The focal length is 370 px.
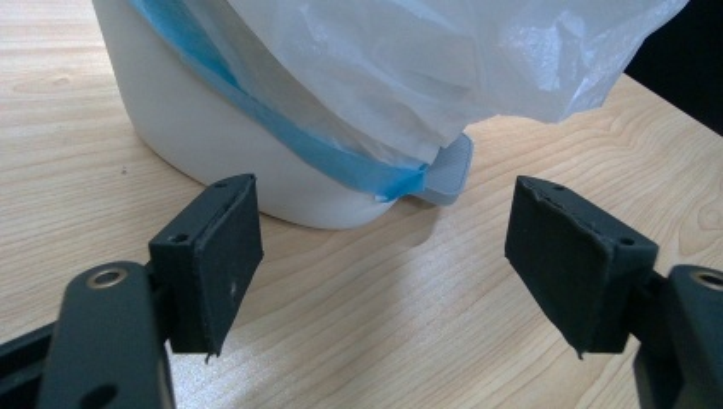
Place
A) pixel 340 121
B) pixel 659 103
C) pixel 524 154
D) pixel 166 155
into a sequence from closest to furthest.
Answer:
pixel 340 121 → pixel 166 155 → pixel 524 154 → pixel 659 103

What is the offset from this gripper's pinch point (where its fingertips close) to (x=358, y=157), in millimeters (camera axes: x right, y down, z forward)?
(-6, -15, 45)

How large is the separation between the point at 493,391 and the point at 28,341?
18.0 cm

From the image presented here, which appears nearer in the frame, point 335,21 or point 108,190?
point 335,21

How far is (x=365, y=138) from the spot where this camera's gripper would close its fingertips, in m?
0.037

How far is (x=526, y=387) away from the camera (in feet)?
0.601

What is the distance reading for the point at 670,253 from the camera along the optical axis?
28.3cm

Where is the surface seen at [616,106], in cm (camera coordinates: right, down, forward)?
(30.3, -11.7, 43.6)

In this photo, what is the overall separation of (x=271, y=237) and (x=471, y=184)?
0.498 feet

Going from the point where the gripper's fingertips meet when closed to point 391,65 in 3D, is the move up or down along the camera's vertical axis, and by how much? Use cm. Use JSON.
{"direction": "up", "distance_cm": 3.5}

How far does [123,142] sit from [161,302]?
184 mm

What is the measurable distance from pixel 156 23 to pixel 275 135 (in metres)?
0.056

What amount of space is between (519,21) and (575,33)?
16mm

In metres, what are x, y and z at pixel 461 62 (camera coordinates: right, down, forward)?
(0.027, -0.039, 0.101)

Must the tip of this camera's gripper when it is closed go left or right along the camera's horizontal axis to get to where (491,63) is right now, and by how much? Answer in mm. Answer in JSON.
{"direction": "right", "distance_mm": 30}

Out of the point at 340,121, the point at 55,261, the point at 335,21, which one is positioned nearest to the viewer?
the point at 335,21

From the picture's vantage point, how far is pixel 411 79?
0.109 m

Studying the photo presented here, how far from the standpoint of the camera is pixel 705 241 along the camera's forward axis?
0.305 m

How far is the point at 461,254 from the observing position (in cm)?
22.8

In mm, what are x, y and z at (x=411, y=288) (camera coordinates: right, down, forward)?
(27, 46, 203)

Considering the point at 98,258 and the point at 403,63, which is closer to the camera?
the point at 403,63

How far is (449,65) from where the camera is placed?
10.3 centimetres

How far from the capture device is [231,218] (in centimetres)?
8.8

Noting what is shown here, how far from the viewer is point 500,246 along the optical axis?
0.792ft

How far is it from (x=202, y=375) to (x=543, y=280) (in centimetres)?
13.5

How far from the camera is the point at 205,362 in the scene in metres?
0.154

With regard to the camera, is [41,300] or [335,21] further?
[41,300]
